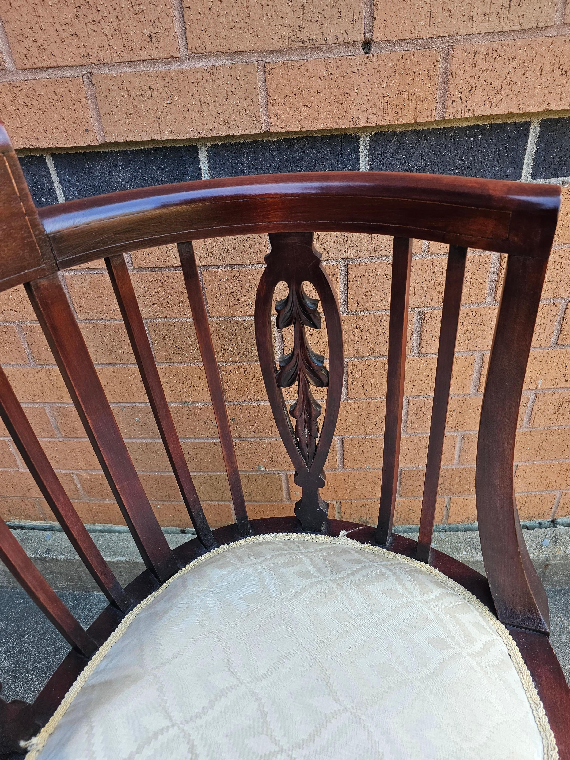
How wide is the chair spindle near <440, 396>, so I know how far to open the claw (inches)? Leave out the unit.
0.6
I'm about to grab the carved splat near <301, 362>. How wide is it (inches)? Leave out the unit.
3.4
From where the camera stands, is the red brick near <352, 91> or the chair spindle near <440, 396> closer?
chair spindle
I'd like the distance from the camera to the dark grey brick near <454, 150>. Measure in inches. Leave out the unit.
32.0
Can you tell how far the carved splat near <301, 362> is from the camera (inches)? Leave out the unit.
26.8
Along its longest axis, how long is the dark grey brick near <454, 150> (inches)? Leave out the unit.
8.0
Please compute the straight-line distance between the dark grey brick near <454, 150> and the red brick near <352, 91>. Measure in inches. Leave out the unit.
6.1
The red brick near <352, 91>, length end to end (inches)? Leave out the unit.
8.1
